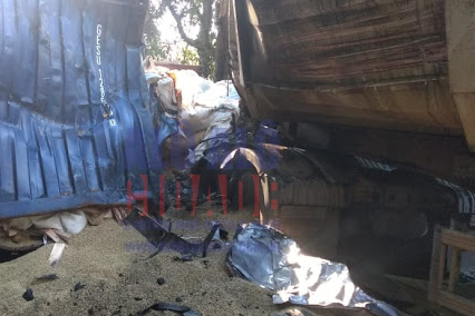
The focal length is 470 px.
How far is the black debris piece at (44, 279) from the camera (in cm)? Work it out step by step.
Opposite edges: (30, 281), (58, 275)
Real size ≈ 20.7 cm
Size in pixels = √((58 − 30)² + (281 − 275)²) = 29 px
Distance = focal length × real size ÷ size in pixels = 470 × 20.7 ÷ 29 = 335.5 cm
